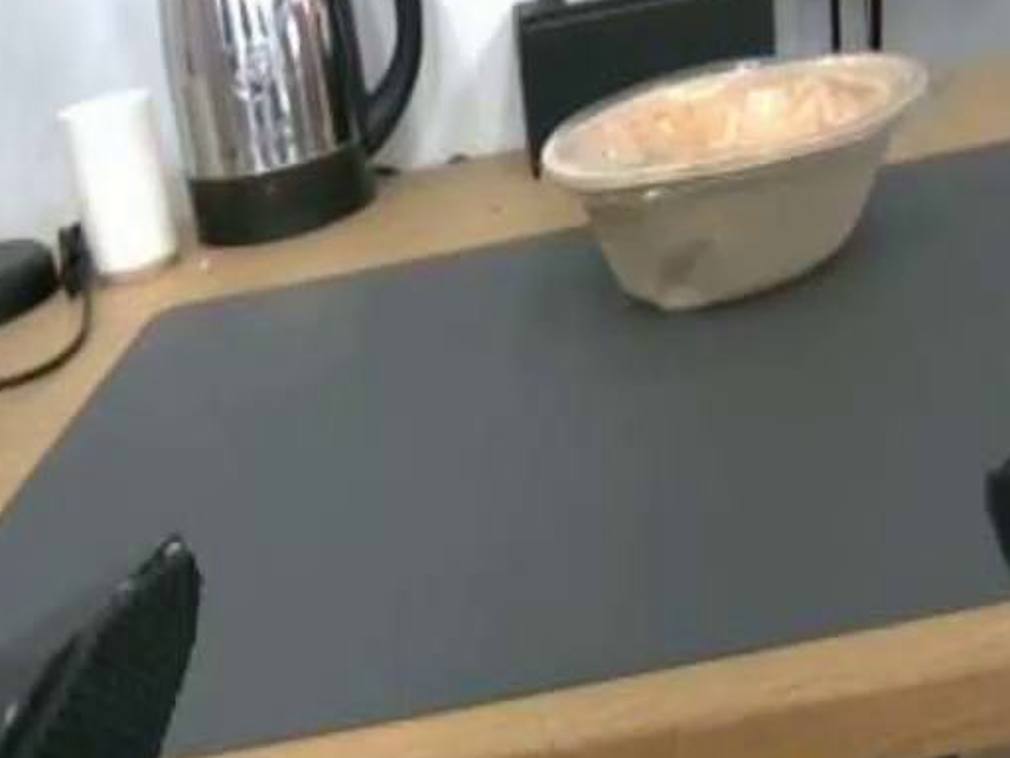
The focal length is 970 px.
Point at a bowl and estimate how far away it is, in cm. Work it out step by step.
Location: (736, 176)
Opposite edges: (589, 226), (904, 121)
Span in the image = sqrt((904 - 589)^2 + (226 - 121)^2) = 332 px
True span: about 15.2 cm
Depth = focal length * true span / span in the image = 970 * 15.2 / 332 = 44.4 cm
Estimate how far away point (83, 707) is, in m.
0.090
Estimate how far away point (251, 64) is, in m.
0.710
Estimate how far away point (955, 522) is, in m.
0.302
